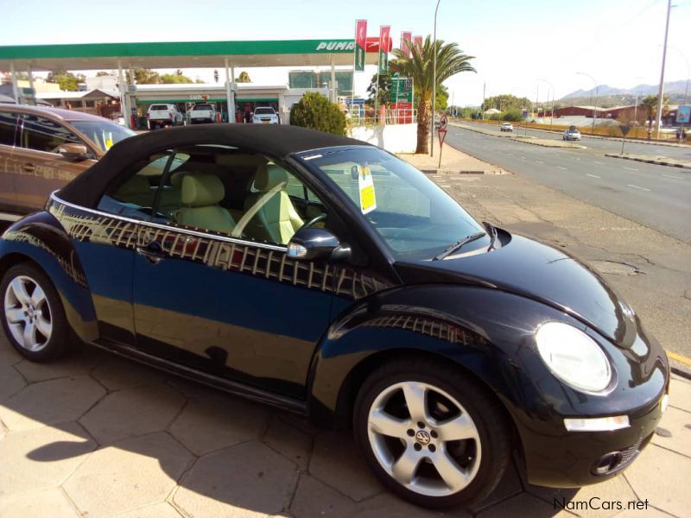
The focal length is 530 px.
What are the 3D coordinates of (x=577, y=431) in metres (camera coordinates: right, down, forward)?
(0.85, 0.63, 1.94)

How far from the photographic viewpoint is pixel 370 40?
1209 inches

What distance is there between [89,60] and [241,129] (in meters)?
39.4

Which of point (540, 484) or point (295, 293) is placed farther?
point (295, 293)

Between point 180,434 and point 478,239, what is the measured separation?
6.30 ft

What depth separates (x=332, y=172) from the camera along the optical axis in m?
2.65

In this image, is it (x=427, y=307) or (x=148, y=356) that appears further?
(x=148, y=356)

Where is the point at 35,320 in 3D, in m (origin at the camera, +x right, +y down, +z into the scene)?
(-1.97, 0.39, 3.36)

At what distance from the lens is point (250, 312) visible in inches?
99.8

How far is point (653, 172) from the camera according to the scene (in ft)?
75.5

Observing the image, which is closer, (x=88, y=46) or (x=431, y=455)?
(x=431, y=455)

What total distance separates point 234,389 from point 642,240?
7.98 meters

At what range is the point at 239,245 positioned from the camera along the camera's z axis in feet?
8.54

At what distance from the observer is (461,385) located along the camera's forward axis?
204 centimetres

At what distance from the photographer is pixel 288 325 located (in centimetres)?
246

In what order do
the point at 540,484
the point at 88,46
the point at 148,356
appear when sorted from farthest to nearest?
1. the point at 88,46
2. the point at 148,356
3. the point at 540,484

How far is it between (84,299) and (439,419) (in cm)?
215

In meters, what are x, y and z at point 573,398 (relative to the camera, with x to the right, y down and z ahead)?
(0.84, 0.51, 1.95)

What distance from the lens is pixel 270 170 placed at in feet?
9.68

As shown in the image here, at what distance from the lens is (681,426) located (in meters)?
2.97

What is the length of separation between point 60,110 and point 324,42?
2764 centimetres

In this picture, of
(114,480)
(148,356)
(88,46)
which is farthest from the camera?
(88,46)

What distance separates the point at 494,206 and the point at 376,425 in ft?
33.6
